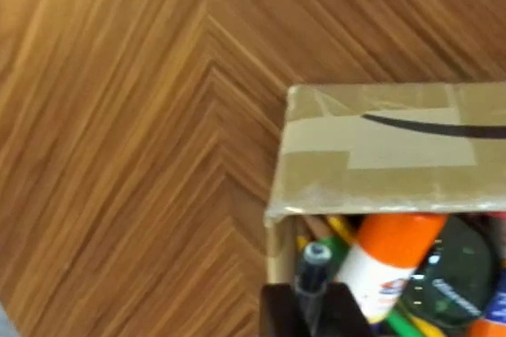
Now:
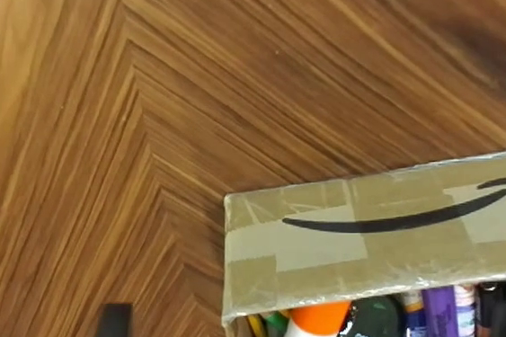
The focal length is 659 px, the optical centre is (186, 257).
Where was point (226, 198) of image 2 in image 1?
[292, 89]
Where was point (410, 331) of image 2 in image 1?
[502, 293]
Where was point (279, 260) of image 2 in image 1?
[354, 156]
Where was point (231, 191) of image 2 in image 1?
[299, 81]
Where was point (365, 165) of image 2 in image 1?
[479, 68]
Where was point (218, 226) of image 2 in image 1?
[275, 126]
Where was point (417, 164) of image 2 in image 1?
out of view
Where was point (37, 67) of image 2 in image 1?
out of view
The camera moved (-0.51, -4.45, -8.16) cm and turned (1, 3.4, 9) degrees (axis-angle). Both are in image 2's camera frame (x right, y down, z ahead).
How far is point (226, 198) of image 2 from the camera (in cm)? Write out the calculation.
In image 1: (292, 89)
Lens distortion: small
Corrected for the turn = (292, 89) rotated by (-1, -3.4, -9) degrees = (226, 91)
Parallax in y = 91 - 198 = -107 px
Pixels from centre = 91 - 257 = -166 px
Depth = (focal length * move down - pixels from centre * move ahead) / parallax = (659 * (-4.45) - (-166) * (-8.16)) / (-107) = (-2932.55 - 1354.56) / (-107) = -4287.11 / (-107) = 40.1 cm
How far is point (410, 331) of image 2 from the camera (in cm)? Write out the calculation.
In image 1: (502, 293)
Lens distortion: small
Corrected for the turn = (502, 293) rotated by (-1, -3.4, -9) degrees = (458, 258)
Parallax in y = 258 - 331 = -73 px
Pixels from centre = 258 - 257 = 1 px
Depth = (focal length * move down - pixels from centre * move ahead) / parallax = (659 * (-4.45) - 1 * (-8.16)) / (-73) = (-2932.55 - (-8.16)) / (-73) = -2924.39 / (-73) = 40.1 cm
